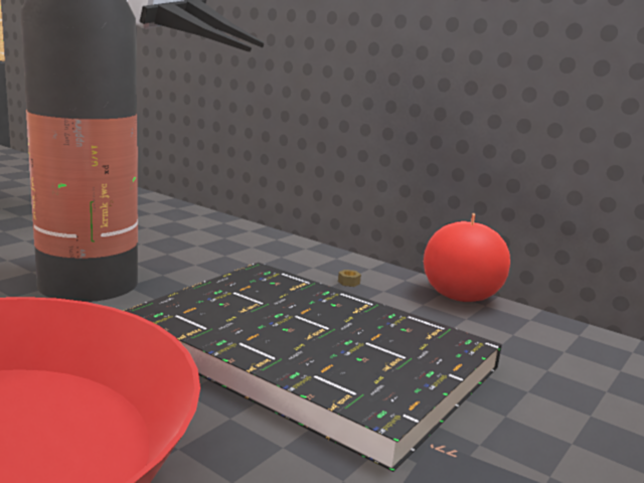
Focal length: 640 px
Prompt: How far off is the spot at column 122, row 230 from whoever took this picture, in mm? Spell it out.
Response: Five hundred forty-four millimetres.

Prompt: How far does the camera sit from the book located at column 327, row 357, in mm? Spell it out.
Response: Four hundred forty-two millimetres.

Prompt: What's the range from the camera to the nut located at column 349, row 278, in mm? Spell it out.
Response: Six hundred twenty-four millimetres.

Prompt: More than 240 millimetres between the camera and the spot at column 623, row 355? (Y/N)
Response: Y.

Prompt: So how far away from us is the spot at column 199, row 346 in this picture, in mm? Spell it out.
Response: Four hundred forty-one millimetres.

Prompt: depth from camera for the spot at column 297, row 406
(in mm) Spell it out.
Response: Three hundred ninety-eight millimetres.

